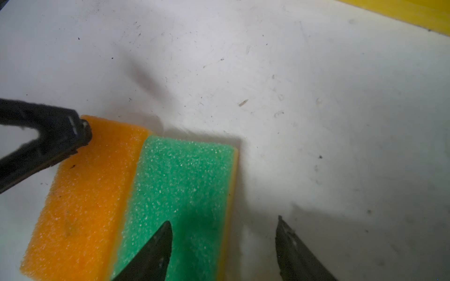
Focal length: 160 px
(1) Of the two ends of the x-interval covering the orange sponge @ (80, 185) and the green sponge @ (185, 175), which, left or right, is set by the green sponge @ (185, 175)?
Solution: right
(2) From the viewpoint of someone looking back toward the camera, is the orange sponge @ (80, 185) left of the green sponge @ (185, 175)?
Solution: no
